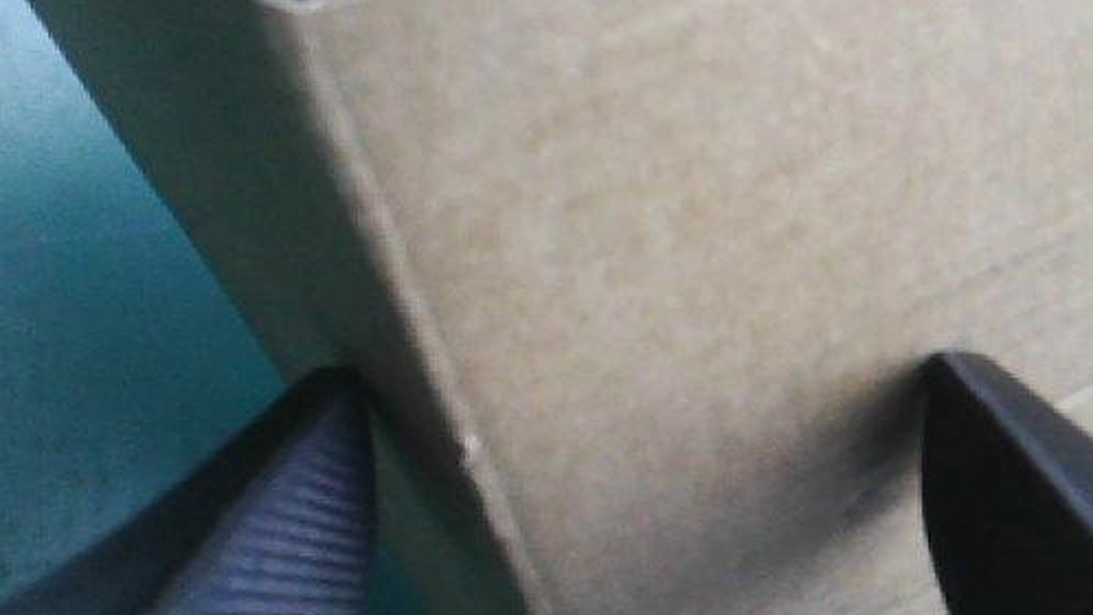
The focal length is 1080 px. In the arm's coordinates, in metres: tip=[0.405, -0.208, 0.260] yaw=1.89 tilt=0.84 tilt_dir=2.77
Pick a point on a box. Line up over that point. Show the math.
Box: pixel (782, 119)
Going straight down, the gripper lands at: (655, 439)
Offset right in the image ≈ -0.009 m (as if seen from straight overhead; perspective puts the point's pixel right of the landing spot)
Offset up in the image ≈ 0.027 m
Image right, in the arm's axes = (cos(yaw), sin(yaw)) = (cos(1.89), sin(1.89)) = (-0.314, 0.949)
Image up, in the arm's axes = (-sin(yaw), cos(yaw)) = (-0.949, -0.314)
Move = offset right * image right + offset up * image up = -0.009 * (-0.314, 0.949) + 0.027 * (-0.949, -0.314) = (-0.023, -0.017) m
New position = tip + move = (0.405, -0.208) + (-0.023, -0.017) = (0.382, -0.225) m
Length of the move = sqrt((-0.023)^2 + (-0.017)^2) = 0.029 m
Lined up to begin with (within 0.02 m)? 0.029 >= 0.02, so no
